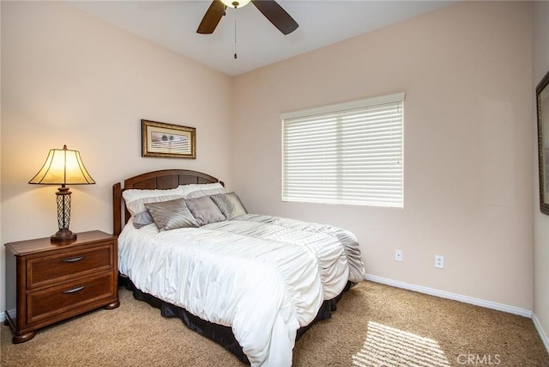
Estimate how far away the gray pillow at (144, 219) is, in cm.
269.3
